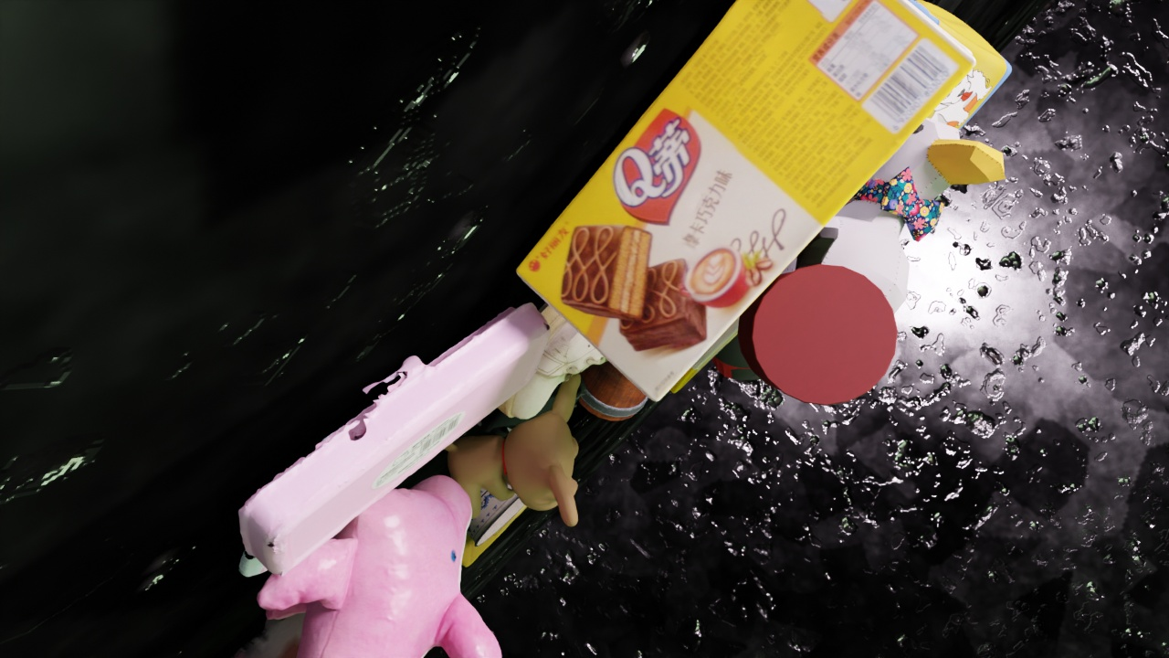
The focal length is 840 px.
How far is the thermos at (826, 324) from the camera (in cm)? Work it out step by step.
Opposite edges: (736, 337), (897, 337)
Physical size parallel to the image plane ≈ 10.4 cm
Size in the image = 897 - 736 = 161 px
Depth = focal length · physical size / size in the image = 840 · 10.4 / 161 = 54.3 cm
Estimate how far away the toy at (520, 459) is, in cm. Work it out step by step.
Opposite edges: (573, 375), (573, 526)
Physical size parallel to the image plane ≈ 11.8 cm
Size in the image = 526 - 375 = 151 px
Depth = focal length · physical size / size in the image = 840 · 11.8 / 151 = 65.6 cm
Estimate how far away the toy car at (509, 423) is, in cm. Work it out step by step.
Opposite edges: (473, 435), (580, 377)
Physical size parallel to the image plane ≈ 10.7 cm
Size in the image = √((580 - 473)² + (435 - 377)²) = 122 px
Depth = focal length · physical size / size in the image = 840 · 10.7 / 122 = 73.7 cm
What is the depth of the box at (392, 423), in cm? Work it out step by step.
Opposite edges: (240, 564), (545, 321)
Physical size parallel to the image plane ≈ 23.0 cm
Size in the image = √((545 - 240)² + (564 - 321)²) = 390 px
Depth = focal length · physical size / size in the image = 840 · 23.0 / 390 = 49.5 cm
